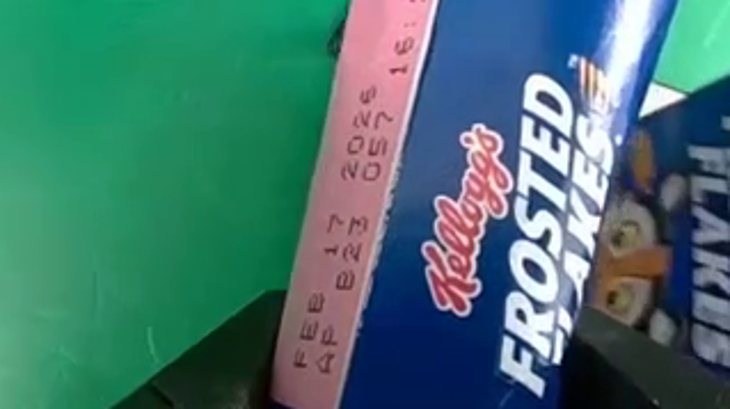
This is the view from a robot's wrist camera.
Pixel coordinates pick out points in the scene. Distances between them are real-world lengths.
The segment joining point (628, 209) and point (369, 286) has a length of 102 mm.
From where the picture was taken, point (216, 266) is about 243 mm away.
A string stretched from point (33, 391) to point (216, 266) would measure 66 mm.
